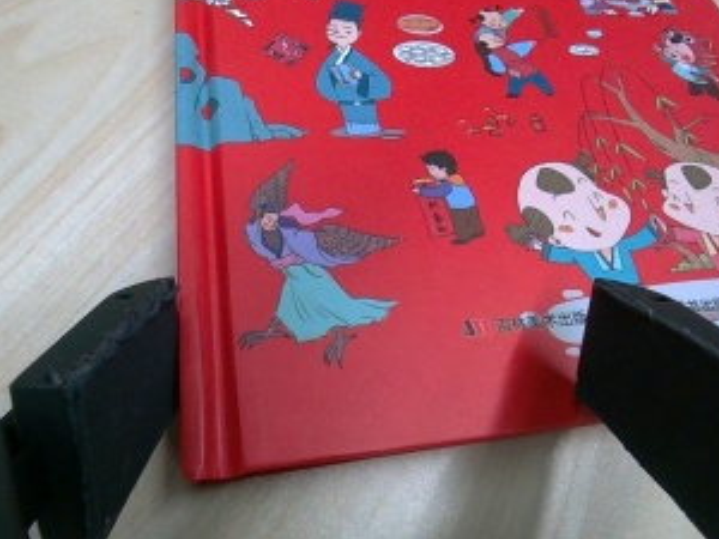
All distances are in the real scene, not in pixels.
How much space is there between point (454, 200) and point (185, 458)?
0.073 metres

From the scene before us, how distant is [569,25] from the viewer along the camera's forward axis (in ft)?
0.525

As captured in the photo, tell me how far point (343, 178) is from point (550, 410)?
0.199 ft

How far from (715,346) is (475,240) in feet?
0.161

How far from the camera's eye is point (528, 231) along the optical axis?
11.1 cm

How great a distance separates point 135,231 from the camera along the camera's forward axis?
11.4cm

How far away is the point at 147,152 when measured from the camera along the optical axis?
0.408 feet

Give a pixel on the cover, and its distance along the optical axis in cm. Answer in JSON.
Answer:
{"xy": [499, 166], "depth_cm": 12.1}

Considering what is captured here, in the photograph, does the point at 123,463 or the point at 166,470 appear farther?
the point at 166,470

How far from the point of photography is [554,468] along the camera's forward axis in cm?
10.6

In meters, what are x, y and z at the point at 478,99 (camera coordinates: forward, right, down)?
(0.133, 0.030, -0.043)

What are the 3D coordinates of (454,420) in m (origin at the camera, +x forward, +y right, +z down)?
(0.091, 0.016, 0.026)

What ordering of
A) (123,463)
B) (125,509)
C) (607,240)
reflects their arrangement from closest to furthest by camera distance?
(123,463) → (125,509) → (607,240)

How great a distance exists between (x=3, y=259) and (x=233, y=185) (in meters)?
0.051

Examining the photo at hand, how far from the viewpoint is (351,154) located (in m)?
0.115

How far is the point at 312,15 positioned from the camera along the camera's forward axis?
0.464 feet

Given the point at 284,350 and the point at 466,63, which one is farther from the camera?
the point at 466,63

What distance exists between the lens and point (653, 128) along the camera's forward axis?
13.9 cm
